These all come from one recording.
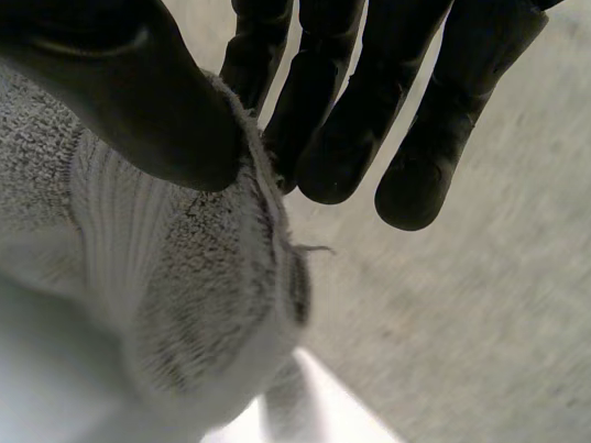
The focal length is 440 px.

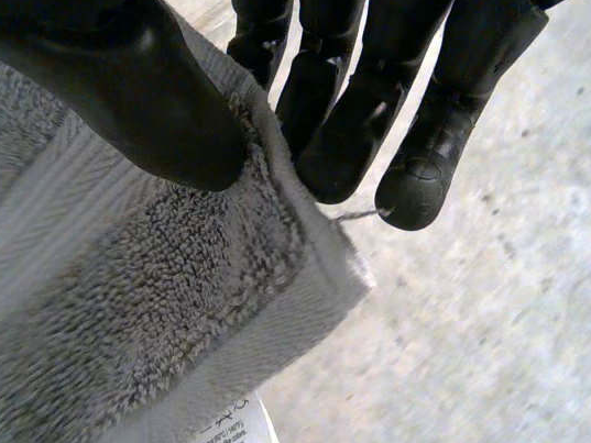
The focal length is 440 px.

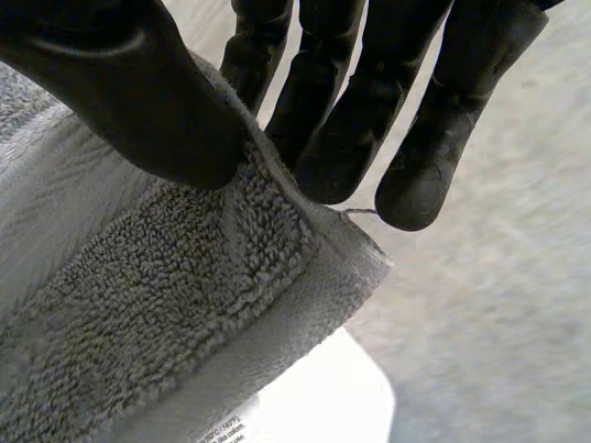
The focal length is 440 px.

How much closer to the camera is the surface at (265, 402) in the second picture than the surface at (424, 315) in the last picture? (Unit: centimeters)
16.0 centimetres.
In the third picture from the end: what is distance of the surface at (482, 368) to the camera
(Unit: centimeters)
61.7 centimetres.
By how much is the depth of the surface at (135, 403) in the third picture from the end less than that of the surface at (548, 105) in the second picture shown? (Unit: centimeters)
31.6 centimetres.
